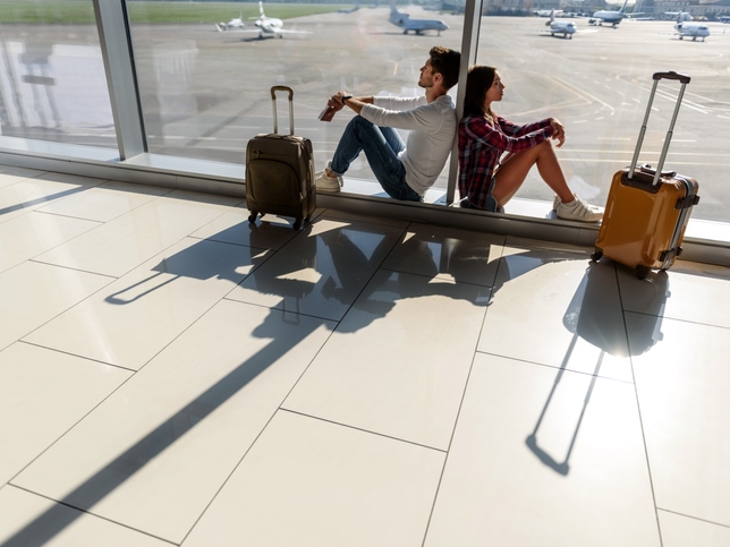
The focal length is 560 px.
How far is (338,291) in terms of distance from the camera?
2521 millimetres

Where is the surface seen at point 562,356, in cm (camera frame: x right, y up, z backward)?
(73, -31, -211)

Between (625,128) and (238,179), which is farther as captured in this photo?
(238,179)

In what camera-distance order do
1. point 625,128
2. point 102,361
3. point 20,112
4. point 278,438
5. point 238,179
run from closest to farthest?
point 278,438 → point 102,361 → point 625,128 → point 238,179 → point 20,112

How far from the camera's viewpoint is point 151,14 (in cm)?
361

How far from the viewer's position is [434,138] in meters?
2.98

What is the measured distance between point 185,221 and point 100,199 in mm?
716

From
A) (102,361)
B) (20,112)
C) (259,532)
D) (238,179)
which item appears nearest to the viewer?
(259,532)

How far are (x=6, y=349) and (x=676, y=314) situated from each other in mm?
2670

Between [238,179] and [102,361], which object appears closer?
[102,361]

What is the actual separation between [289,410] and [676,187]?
6.22 ft

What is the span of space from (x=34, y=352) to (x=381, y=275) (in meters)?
1.47

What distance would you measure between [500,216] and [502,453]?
66.7 inches

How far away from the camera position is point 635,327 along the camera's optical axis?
2.30 metres

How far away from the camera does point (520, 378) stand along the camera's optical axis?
1.98 metres

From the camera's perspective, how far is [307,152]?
299 cm

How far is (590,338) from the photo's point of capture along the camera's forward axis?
87.5 inches

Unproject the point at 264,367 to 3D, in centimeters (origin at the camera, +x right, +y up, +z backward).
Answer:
(-36, -34, -200)

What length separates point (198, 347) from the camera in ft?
6.87

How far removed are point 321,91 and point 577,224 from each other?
1669mm

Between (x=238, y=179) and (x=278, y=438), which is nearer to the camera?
(x=278, y=438)

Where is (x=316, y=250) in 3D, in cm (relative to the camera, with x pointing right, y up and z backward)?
(-25, 12, -289)

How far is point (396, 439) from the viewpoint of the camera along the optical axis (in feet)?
5.58
